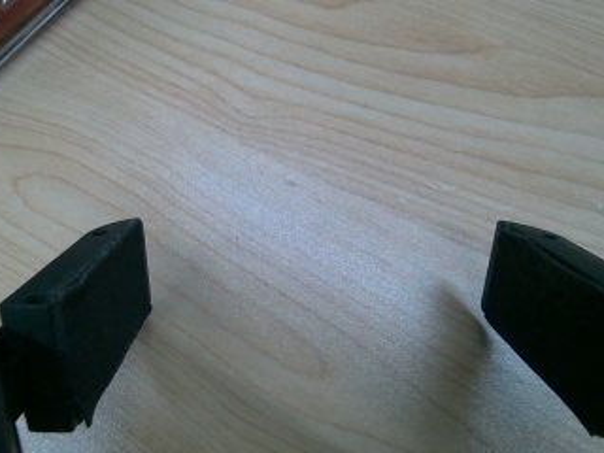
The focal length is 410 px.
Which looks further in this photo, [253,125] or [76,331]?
[253,125]

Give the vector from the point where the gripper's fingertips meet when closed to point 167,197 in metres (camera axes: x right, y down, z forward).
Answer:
(-0.042, -0.015, 0.004)

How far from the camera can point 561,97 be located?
0.142m

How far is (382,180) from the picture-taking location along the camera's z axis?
0.403ft

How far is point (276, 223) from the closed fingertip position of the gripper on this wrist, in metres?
0.013

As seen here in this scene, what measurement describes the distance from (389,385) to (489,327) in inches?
1.18

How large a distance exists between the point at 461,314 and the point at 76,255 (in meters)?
0.089

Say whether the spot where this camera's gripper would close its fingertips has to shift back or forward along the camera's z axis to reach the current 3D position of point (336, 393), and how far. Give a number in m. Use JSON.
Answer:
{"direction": "back", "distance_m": 0.017}

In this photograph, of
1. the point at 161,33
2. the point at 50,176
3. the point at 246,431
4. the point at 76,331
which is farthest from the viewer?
the point at 161,33

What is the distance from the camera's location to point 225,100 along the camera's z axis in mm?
134

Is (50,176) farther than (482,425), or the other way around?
(50,176)

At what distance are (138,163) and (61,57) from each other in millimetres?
57

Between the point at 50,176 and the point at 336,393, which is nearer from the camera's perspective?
the point at 336,393

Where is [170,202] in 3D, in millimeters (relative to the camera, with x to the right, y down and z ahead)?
(-38, -7, 116)

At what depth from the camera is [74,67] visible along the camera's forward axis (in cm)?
13.8

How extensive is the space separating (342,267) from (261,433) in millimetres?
45

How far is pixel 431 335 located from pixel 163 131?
0.098 m

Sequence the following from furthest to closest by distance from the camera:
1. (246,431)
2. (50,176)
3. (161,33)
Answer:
(161,33), (50,176), (246,431)

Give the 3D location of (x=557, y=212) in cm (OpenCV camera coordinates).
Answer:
(7.3, -0.4, 12.1)

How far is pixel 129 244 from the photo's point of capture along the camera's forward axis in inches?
3.16

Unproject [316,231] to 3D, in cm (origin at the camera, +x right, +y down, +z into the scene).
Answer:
(0.4, 0.1, 11.4)

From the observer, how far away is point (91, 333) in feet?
0.215

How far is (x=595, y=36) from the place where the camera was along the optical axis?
0.516 ft

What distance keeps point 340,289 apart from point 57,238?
0.256 feet

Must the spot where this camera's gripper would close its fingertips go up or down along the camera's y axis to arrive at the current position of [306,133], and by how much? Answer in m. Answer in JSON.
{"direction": "up", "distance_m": 0.036}

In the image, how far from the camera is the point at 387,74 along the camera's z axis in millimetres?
143

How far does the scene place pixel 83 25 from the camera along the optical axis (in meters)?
0.147
